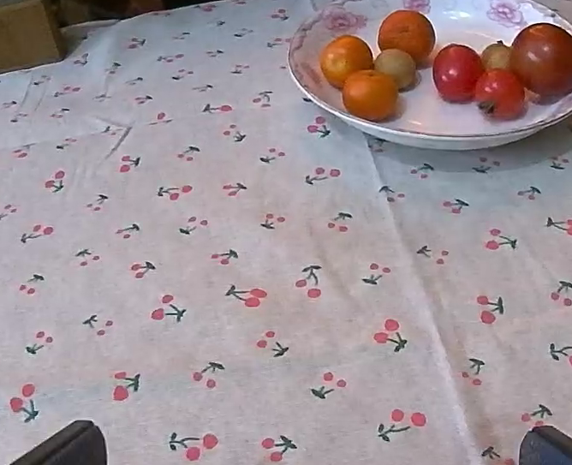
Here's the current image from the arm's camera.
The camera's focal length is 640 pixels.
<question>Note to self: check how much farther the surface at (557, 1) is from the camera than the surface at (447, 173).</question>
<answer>Roughly 125 mm</answer>
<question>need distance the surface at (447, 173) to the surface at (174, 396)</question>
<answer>Roughly 179 mm</answer>
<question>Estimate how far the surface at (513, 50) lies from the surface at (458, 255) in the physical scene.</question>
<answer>Roughly 131 mm</answer>
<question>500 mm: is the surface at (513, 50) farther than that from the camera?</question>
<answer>No</answer>
